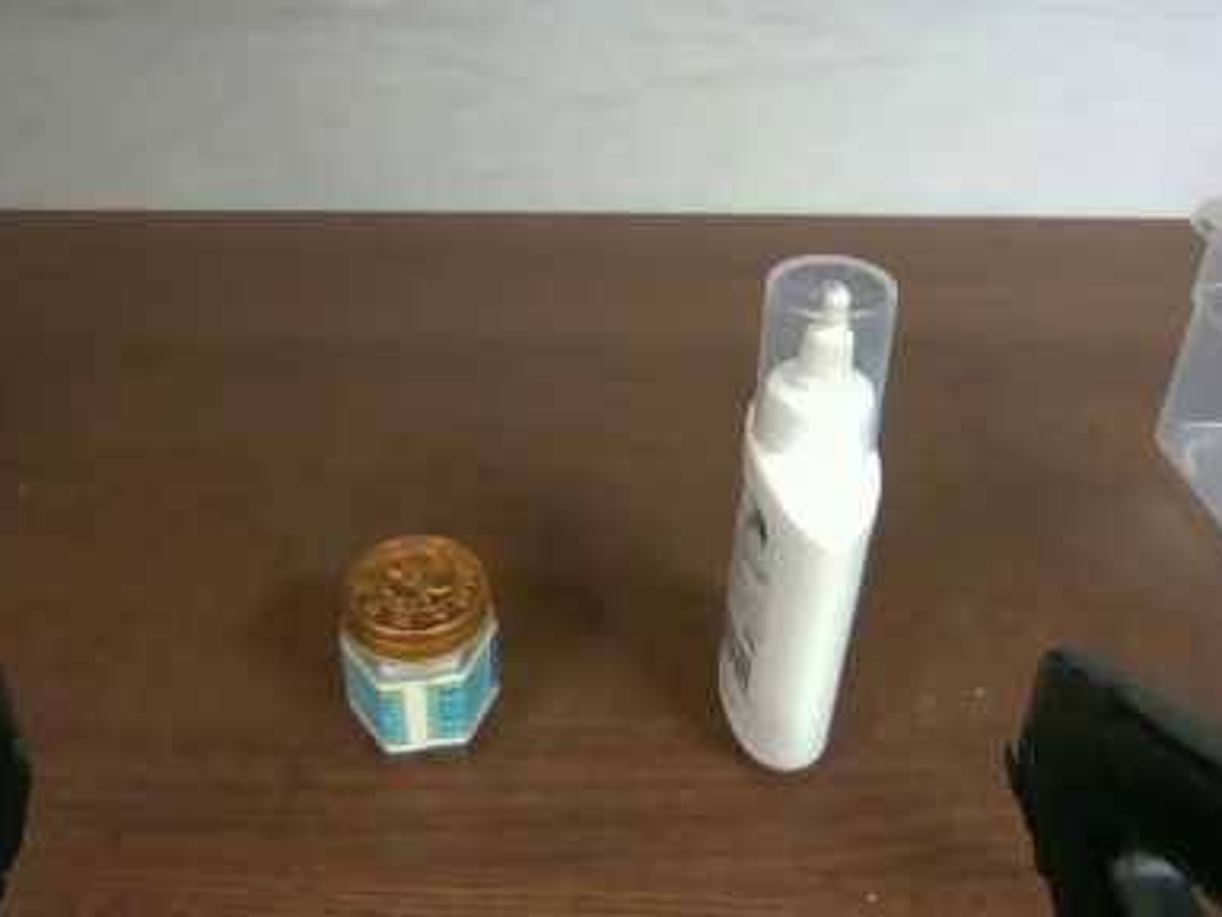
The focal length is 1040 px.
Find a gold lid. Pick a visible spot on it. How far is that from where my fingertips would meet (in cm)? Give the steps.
Where the fingertips would meet: pixel (521, 712), depth ≈ 9.5 cm
Gold lid: pixel (418, 603), depth ≈ 27.5 cm
Forward = object depth − fingertip depth = 27.5 − 9.5 = 18.0 cm
Right of the fingertips ≈ -2.9 cm
Down from the fingertips ≈ 3.5 cm
Total distance = √(forward² + right² + down²) = √(18.0² + (-2.9)² + 3.5²) = 18.6 cm
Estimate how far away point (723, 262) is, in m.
0.572
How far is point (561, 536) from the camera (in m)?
0.375
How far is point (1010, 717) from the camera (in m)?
0.302
